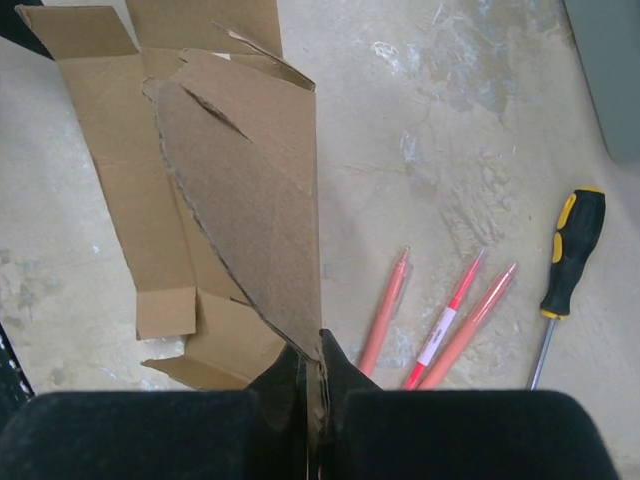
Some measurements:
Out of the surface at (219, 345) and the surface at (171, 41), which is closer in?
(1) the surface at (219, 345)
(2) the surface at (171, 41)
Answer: 2
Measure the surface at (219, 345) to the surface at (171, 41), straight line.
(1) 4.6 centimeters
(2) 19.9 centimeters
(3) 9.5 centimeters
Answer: 2
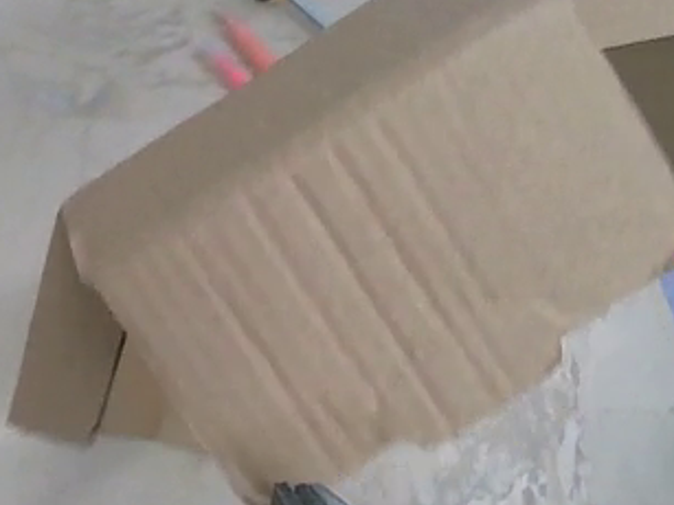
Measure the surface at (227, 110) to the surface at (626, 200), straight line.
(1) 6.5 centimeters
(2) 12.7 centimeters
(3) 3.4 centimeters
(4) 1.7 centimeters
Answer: 1
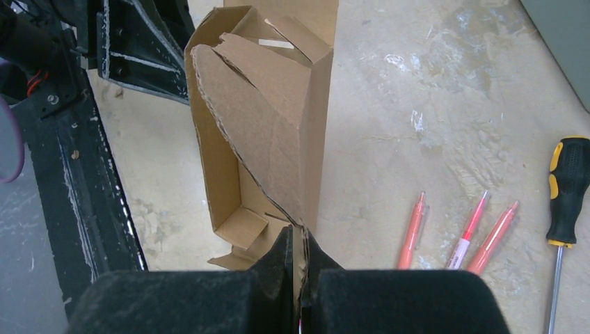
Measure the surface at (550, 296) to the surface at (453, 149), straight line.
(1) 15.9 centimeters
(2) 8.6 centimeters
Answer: 1
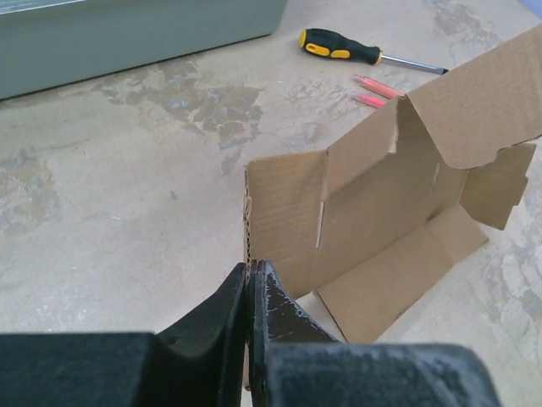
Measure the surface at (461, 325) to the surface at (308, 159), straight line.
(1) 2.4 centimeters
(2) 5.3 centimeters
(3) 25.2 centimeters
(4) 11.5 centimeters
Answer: 3
